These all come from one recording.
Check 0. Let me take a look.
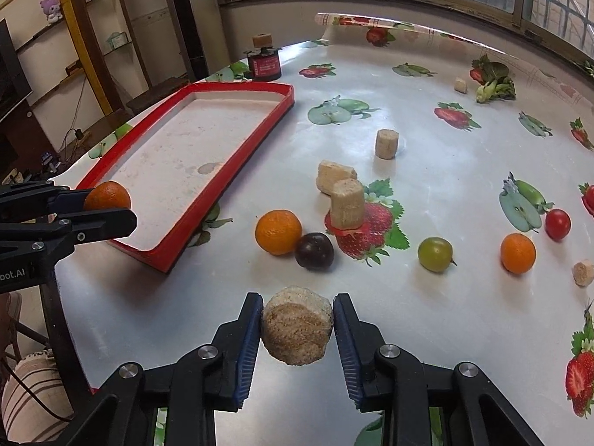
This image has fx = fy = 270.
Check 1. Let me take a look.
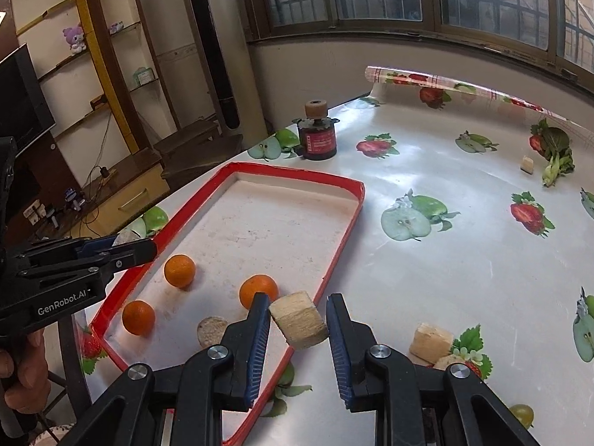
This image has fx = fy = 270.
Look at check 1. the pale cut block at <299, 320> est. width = 2 centimetres
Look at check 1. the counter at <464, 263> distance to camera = 24 centimetres
